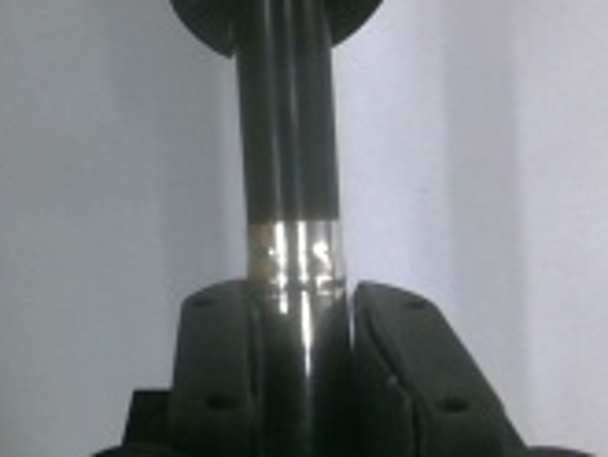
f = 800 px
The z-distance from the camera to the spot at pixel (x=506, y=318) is 0.165 meters.
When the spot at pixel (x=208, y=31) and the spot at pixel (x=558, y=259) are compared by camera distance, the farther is the spot at pixel (x=558, y=259).
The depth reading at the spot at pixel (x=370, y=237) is 0.166 meters.
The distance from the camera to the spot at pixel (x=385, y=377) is 0.084 meters.
